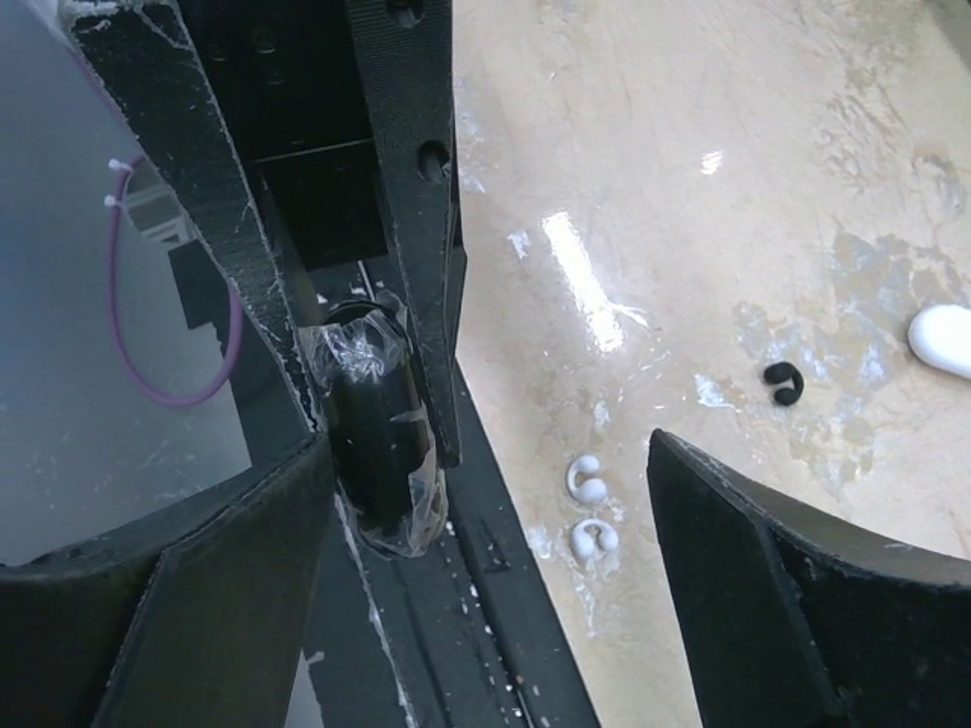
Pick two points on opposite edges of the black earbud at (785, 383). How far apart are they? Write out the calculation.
True size ≈ 2.5 cm
Edges: (775, 364), (796, 402)
Size in pixels = √((796 - 775)² + (402 - 364)²) = 43 px
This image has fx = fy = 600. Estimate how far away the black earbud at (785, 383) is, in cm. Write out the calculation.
Depth = focal length × true size / size in pixels = 600 × 2.5 / 43 = 34.9 cm
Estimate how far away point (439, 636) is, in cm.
35.4
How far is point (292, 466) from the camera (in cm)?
11.6
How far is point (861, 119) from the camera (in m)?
0.406
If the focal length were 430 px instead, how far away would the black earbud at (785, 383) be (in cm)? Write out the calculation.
Depth = focal length × true size / size in pixels = 430 × 2.5 / 43 = 25.0 cm
